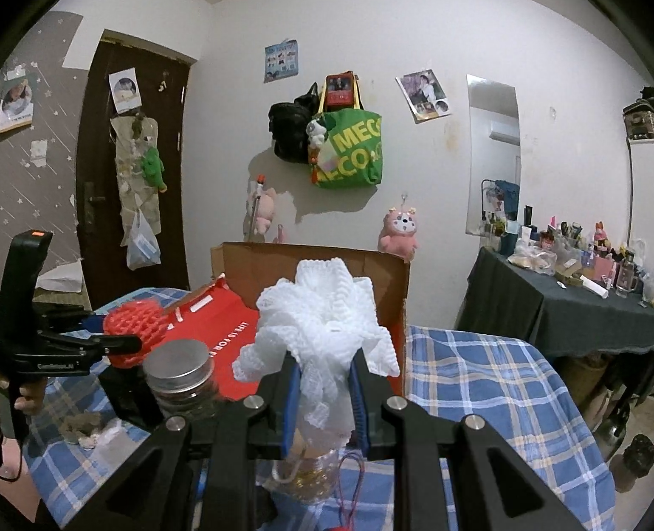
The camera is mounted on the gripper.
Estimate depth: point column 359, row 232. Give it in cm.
Estimated at 131.5 cm.
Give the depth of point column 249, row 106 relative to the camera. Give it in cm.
I'd say 127.1 cm.
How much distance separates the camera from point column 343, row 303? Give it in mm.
Around 125 mm.
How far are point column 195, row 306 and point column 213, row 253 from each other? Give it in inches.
Best guess: 4.2 in.
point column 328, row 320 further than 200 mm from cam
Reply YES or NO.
NO
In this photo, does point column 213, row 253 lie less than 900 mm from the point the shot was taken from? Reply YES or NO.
YES
